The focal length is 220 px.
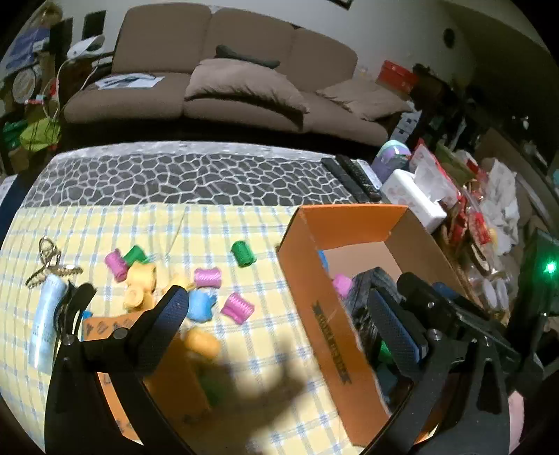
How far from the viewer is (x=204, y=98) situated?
72.5 cm

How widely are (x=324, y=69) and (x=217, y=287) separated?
5.411 feet

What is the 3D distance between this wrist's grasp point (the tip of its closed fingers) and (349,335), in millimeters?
93

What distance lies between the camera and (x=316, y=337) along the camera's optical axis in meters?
0.22

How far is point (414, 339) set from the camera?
6.2cm

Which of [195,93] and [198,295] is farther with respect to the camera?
[195,93]

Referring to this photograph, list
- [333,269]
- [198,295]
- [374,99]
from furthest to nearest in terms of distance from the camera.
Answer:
[374,99], [333,269], [198,295]

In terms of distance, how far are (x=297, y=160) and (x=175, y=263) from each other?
39.0 cm

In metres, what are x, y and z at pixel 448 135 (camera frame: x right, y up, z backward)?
(2.268, 1.197, -2.014)

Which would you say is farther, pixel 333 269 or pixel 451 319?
pixel 333 269

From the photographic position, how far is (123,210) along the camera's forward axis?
0.879ft

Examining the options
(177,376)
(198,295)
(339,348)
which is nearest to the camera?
(177,376)

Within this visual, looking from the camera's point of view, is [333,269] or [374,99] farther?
[374,99]

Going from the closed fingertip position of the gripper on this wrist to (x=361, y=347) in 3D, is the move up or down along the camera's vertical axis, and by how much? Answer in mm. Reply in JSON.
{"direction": "down", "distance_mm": 68}

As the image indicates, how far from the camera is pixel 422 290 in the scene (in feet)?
0.41

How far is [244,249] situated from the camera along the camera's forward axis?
278mm

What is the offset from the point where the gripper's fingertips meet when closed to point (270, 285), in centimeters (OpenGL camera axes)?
(-0.9, -4.2, -14.3)

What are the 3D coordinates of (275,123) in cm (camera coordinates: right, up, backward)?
(-1.2, 45.1, -88.3)

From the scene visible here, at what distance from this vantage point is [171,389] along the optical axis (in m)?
0.12

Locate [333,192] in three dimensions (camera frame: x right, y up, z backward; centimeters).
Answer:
(12.4, 7.4, -47.1)

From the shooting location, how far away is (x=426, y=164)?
418 mm

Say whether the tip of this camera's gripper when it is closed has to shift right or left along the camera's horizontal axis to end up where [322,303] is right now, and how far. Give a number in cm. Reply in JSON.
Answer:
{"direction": "right", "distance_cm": 4.5}

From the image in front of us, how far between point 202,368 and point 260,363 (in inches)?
2.49

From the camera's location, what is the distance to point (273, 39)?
1.03 m

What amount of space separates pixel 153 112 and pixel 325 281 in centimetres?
88.4

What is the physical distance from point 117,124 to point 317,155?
2.655 ft

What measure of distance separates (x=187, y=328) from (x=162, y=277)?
0.07 meters
